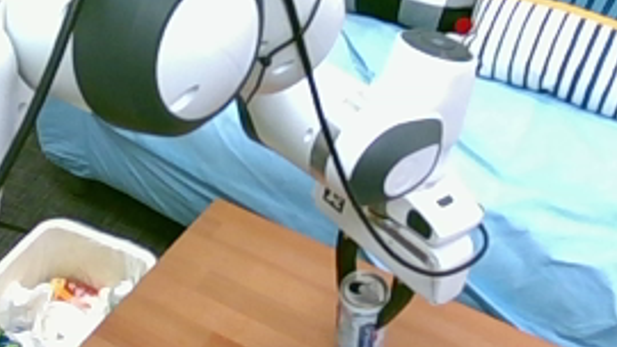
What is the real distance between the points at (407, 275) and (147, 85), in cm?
58.5
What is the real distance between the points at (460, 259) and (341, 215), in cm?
15.2
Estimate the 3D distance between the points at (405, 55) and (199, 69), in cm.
43.4
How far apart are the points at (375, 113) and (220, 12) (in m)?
0.391
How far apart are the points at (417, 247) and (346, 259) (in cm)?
12.7
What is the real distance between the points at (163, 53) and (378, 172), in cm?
40.7
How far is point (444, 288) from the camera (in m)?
0.898
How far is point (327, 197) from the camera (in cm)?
100.2
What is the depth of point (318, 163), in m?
0.799
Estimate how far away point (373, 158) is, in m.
0.765
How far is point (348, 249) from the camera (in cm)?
101.6
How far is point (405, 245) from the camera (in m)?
0.922
